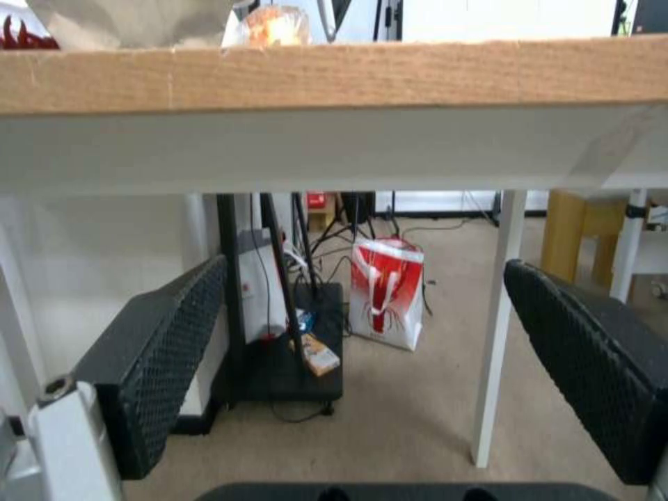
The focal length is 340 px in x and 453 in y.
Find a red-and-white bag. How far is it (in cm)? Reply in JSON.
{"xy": [386, 268], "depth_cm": 133.2}
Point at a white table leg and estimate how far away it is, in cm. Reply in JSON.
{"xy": [513, 202], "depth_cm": 73.5}
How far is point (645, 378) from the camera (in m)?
0.070
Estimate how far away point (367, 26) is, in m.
2.555
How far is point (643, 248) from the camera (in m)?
1.211
